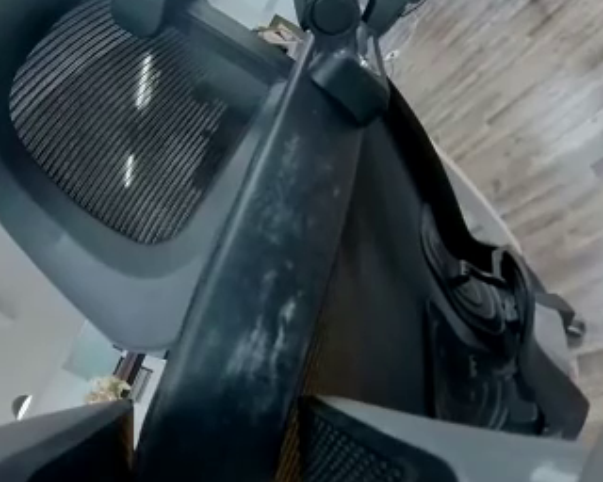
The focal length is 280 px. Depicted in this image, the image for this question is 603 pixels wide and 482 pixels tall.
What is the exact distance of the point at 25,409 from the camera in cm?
283.1

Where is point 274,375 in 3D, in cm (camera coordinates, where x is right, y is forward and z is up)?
(-0.9, 10.5, -5.3)

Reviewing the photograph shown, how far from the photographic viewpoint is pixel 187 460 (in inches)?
3.28

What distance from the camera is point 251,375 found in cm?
10.2

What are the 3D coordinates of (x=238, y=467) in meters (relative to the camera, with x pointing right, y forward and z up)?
(-0.019, 0.091, -0.089)

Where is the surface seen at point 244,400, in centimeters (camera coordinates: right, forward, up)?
(-1.9, 9.8, -6.1)

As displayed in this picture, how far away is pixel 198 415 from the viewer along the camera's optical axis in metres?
0.090

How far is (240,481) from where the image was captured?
90mm

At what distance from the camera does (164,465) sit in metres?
0.079

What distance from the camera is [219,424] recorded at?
0.302ft

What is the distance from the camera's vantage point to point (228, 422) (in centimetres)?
9.4

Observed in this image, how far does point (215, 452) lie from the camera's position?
3.49 inches
